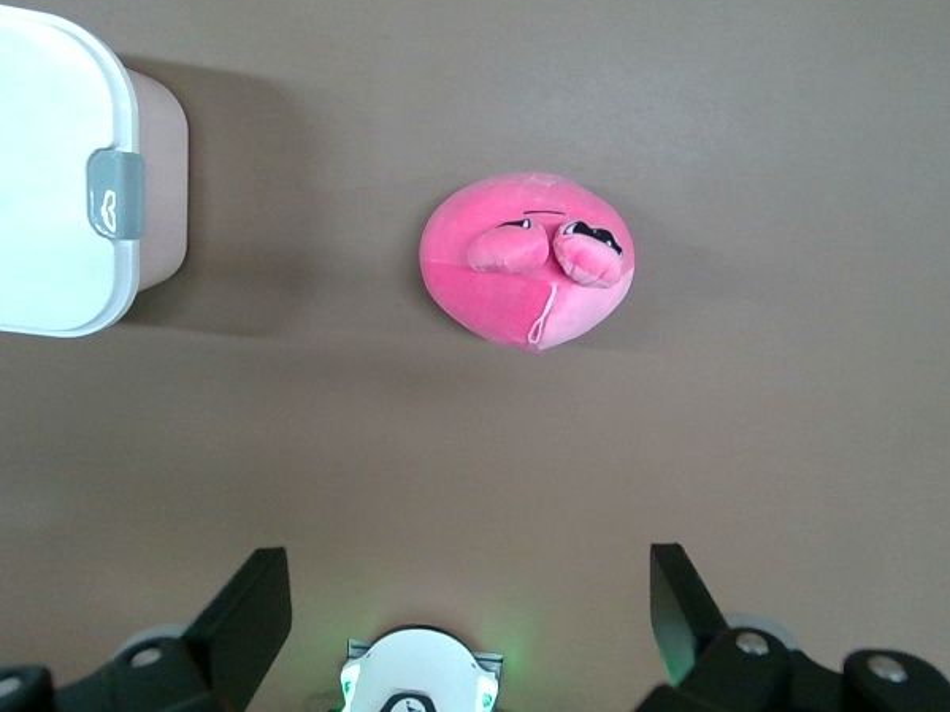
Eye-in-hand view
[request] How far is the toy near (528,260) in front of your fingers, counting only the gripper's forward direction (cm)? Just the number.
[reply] 27.5
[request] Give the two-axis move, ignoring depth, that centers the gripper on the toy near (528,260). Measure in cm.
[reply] 2.6 to the right, then 7.9 up
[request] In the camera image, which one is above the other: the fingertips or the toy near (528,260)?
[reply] the toy near (528,260)
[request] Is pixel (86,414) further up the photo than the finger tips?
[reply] yes
